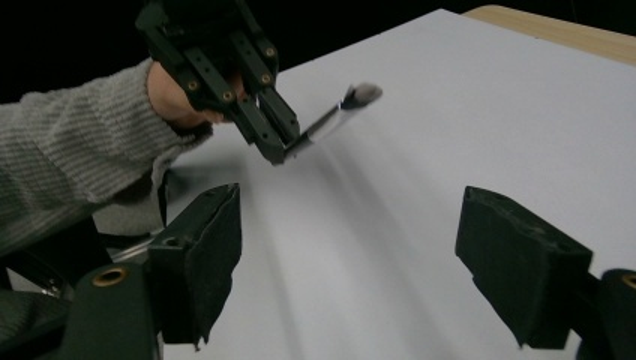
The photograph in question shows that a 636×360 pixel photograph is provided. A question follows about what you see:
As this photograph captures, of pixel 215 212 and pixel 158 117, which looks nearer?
pixel 215 212

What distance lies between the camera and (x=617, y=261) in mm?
201

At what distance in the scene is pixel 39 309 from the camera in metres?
0.351

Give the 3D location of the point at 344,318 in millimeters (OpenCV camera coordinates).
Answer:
(18, 94, 220)

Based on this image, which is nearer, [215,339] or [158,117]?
[215,339]

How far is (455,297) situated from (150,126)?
0.274m

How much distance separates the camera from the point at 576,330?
0.217 feet

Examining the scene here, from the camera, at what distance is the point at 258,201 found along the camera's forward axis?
329 millimetres

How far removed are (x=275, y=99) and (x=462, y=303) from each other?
0.175 m

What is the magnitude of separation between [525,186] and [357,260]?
0.146 metres

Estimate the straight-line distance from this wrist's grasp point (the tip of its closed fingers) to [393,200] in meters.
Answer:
0.182

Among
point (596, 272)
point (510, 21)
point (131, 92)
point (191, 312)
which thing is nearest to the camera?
point (191, 312)

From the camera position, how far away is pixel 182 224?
0.240 feet

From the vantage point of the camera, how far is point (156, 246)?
6.3 cm

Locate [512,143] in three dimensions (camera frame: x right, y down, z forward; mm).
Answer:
(178, -33, 296)

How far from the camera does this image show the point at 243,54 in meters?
0.210

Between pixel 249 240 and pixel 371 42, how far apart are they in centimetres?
39.9

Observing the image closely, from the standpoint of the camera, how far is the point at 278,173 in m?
0.353

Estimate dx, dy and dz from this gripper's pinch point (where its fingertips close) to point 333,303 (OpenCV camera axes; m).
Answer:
(0.003, 0.081, 0.118)

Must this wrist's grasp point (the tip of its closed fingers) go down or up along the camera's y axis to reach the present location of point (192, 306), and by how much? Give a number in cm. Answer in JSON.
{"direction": "down", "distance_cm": 2.0}

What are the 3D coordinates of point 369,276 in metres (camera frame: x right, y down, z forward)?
(0.038, 0.071, 0.238)

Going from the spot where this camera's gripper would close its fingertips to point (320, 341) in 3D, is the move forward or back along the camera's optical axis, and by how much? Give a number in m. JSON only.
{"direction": "forward", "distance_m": 0.101}

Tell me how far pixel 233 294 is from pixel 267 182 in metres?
0.126

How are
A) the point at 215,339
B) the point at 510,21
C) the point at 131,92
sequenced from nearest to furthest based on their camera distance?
the point at 215,339
the point at 131,92
the point at 510,21

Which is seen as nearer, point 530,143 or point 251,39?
point 251,39

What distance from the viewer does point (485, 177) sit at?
0.901 ft

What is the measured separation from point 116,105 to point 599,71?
1.537ft
